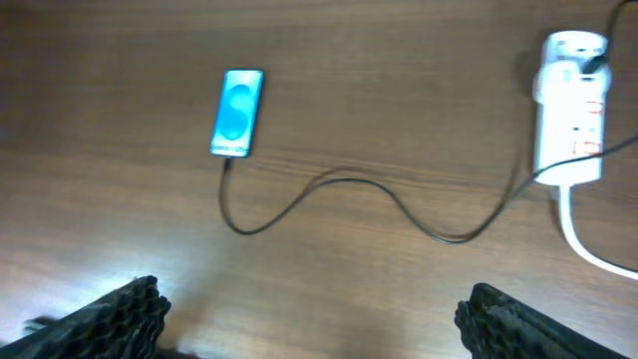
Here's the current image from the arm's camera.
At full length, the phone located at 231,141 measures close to sixteen centimetres.
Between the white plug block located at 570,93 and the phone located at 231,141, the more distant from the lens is the phone.
